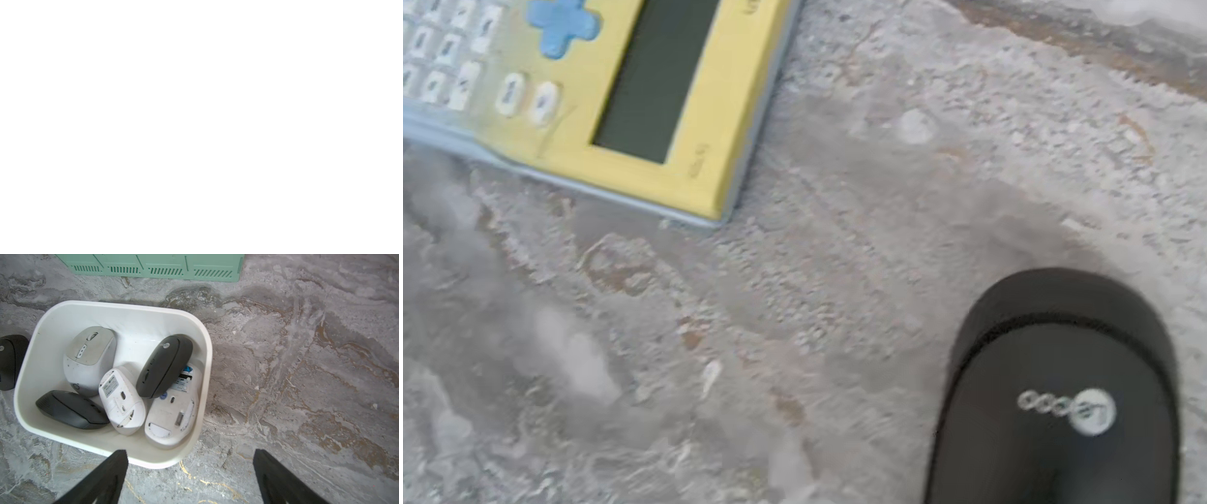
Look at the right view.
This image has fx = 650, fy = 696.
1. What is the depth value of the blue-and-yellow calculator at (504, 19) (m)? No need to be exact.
about 0.21 meters
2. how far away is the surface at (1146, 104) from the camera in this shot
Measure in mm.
about 167 millimeters
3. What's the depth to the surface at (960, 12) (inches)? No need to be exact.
about 7 inches
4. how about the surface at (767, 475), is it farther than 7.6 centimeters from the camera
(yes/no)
yes
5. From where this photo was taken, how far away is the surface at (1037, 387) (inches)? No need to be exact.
about 5 inches
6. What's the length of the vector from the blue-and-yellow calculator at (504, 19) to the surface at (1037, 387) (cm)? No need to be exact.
about 18 centimeters
